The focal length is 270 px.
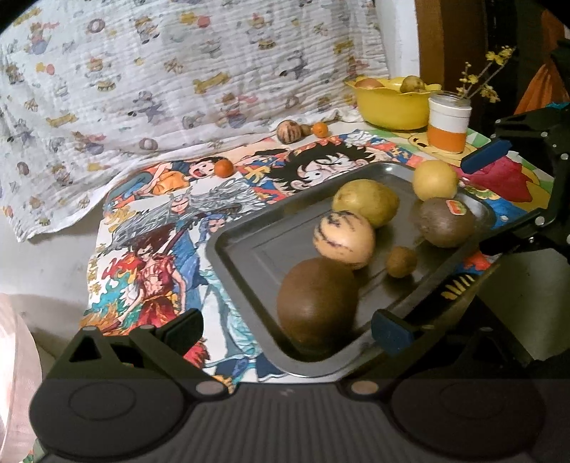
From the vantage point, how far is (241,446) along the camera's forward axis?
3.8 cm

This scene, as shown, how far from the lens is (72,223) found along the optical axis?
1.406 ft

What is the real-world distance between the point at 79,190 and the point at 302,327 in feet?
1.771

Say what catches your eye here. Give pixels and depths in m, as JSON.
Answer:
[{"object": "striped pale melon", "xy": [344, 239], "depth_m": 0.212}, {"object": "yellow bowl", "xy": [388, 107], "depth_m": 0.440}, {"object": "yellow round fruit", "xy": [435, 180], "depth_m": 0.266}, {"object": "yellow-green mango", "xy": [365, 201], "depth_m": 0.245}, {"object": "striped fruit", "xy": [289, 131], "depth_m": 0.480}, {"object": "metal tray", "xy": [249, 249], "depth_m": 0.280}]

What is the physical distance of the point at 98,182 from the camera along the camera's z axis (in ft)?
1.411

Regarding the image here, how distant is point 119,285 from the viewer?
0.834 feet

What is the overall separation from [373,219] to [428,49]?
1.839 feet

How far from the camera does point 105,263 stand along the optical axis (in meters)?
0.272

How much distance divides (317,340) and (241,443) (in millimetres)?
138

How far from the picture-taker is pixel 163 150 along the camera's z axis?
45.6 cm

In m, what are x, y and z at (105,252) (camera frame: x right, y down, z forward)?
(-0.242, 0.007, 0.290)

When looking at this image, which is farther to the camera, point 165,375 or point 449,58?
point 449,58

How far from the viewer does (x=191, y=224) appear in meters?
0.317

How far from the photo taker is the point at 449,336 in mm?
84

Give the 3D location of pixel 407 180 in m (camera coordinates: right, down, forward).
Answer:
(0.172, -0.097, 0.346)

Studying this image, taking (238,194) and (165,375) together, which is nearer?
(165,375)

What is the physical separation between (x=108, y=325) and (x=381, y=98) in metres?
0.562

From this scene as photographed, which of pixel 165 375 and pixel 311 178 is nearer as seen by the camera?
pixel 165 375
